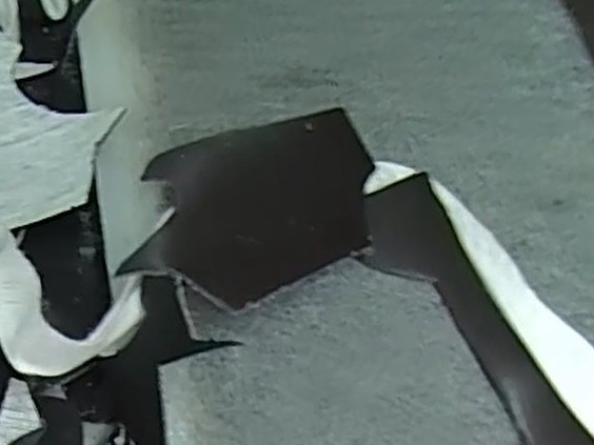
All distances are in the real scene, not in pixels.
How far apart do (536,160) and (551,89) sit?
0.145 feet

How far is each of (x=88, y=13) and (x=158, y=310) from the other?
18.9 centimetres

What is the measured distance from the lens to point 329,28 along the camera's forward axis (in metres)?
0.426

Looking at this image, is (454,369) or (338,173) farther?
(338,173)

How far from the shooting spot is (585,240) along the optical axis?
371mm

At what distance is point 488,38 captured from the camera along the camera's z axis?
0.431 metres

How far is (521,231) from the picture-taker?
0.370m

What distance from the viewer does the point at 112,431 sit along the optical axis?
32.5cm

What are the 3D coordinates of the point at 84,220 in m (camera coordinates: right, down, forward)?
(-0.103, -0.001, 0.384)

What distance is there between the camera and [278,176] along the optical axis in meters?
0.377

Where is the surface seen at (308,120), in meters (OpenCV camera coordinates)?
(0.005, -0.049, 0.397)

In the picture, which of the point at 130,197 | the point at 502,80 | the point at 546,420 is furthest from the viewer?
the point at 502,80

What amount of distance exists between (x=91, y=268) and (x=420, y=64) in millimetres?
195

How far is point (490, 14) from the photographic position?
0.442 meters

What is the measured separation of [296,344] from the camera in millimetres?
337

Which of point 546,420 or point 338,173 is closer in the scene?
point 546,420

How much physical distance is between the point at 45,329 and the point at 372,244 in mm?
143

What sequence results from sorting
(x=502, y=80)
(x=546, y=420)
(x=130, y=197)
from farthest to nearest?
(x=502, y=80) > (x=130, y=197) > (x=546, y=420)

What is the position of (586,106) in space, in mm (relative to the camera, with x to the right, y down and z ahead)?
(143, -56, 411)

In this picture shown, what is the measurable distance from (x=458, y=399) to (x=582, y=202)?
119 mm

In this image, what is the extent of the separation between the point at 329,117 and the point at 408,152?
0.140ft

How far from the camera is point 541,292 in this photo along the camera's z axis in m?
0.355
